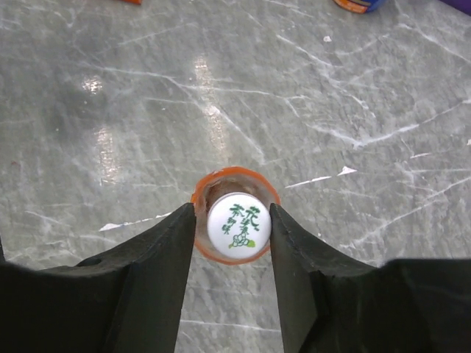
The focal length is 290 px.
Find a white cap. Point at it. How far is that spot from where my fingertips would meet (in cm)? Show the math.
Where the fingertips would meet: pixel (230, 210), depth ~ 14.9 cm
White cap: pixel (239, 222), depth ~ 13.2 cm
Forward = object depth - fingertip depth = 13.2 - 14.9 = -1.7 cm
Right of the fingertips ~ 0.5 cm
Down from the fingertips ~ 0.3 cm
Distance = sqrt(forward**2 + right**2 + down**2) = sqrt((-1.7)**2 + 0.5**2 + 0.3**2) = 1.8 cm
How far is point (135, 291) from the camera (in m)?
0.07
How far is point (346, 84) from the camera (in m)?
0.38
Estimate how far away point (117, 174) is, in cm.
33.8
